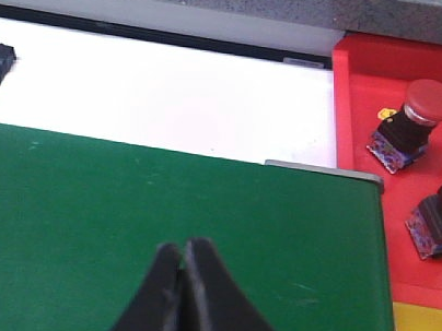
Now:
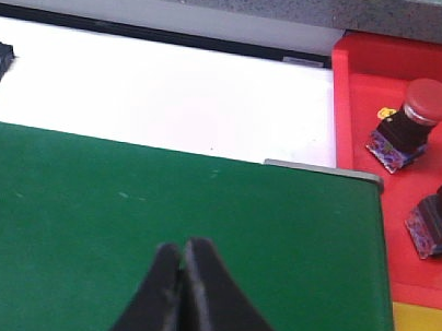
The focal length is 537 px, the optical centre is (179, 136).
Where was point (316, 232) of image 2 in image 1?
[317, 232]
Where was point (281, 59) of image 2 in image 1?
[282, 60]
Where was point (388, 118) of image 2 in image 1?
[389, 119]
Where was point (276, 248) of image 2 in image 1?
[277, 248]
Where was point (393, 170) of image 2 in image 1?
[393, 171]
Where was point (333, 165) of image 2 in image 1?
[333, 165]
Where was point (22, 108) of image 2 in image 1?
[23, 109]
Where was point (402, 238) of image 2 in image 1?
[402, 238]
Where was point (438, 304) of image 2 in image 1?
[438, 304]
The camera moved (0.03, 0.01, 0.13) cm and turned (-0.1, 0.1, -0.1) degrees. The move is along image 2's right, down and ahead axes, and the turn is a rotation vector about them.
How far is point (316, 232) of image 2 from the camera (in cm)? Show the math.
Same point in image 1: (317, 232)
Lens distortion: small
Corrected for the turn = (317, 232) rotated by (0.1, -0.1, 0.1) degrees = (316, 231)
Disparity in y = 231 - 232 = -1 px, too small to triangulate
Depth by eye ~ 32.7 cm
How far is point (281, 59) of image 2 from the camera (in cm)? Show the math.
Same point in image 1: (282, 60)
Lens distortion: small
Corrected for the turn = (282, 60) rotated by (0.1, -0.1, 0.1) degrees = (281, 59)
Disparity in x = 281 - 281 = 0 px, too small to triangulate
Depth by eye ~ 51.9 cm
